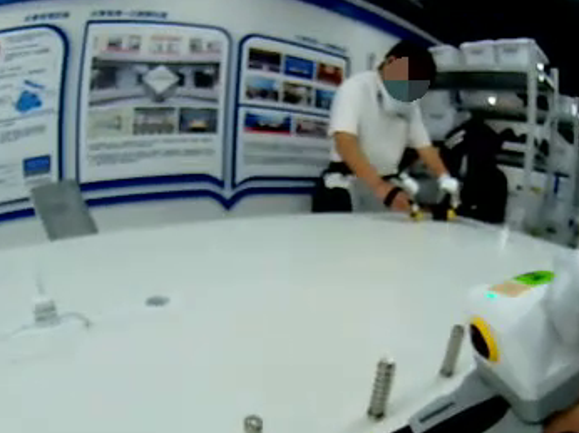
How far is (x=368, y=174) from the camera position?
55.44 inches

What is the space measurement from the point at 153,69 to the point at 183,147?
1.836ft

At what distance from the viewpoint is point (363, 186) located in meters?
1.569

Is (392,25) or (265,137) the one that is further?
(392,25)

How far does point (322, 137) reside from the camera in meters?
2.758

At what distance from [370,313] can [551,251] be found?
42.05 inches

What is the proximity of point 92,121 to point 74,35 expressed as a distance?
583 millimetres

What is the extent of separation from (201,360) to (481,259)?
793mm

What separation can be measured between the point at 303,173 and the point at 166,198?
41.76 inches

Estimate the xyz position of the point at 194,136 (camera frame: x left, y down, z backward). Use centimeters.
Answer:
(60.0, -53.4, -220.2)

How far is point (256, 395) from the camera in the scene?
291 millimetres

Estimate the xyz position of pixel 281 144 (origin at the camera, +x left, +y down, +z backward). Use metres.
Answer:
(0.056, -0.531, -2.574)

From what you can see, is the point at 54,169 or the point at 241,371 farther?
the point at 54,169

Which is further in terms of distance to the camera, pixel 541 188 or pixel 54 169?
pixel 541 188

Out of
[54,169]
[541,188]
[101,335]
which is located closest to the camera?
[101,335]

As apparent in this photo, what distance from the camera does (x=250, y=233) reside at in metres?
0.982

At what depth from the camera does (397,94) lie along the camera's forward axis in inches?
56.83

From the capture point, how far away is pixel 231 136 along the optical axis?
7.683 feet

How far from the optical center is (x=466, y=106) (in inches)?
143.59

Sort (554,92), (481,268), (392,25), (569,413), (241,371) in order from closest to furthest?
(569,413), (241,371), (481,268), (554,92), (392,25)

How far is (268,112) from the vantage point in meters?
2.469

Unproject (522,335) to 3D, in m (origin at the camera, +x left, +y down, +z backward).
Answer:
(-0.111, 0.050, -0.134)

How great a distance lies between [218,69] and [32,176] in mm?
1327
